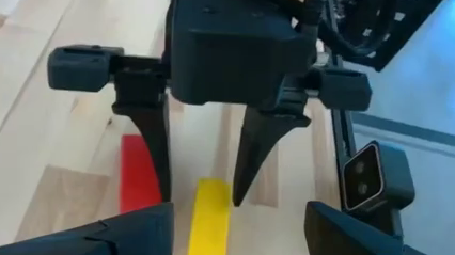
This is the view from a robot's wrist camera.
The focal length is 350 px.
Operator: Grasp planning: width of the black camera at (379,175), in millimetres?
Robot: Approximately 50 mm
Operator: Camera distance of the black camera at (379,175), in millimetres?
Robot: Approximately 240 mm
